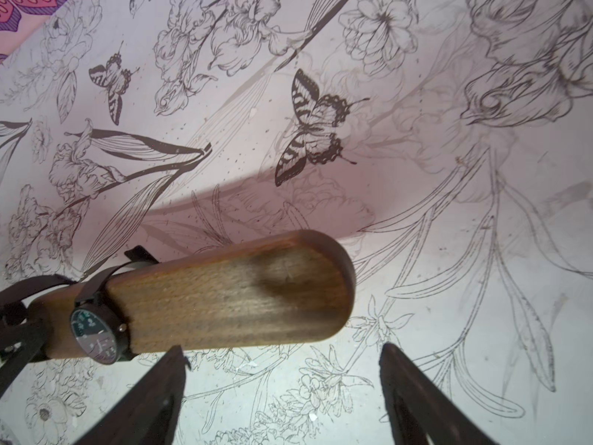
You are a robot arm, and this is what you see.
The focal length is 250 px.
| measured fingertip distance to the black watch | 12.4 cm. |
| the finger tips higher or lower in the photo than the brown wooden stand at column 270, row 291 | Lower. |
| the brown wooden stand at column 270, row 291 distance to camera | 11.7 cm. |
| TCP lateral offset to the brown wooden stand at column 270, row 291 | 0.6 cm left. |
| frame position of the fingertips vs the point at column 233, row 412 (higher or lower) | Higher. |
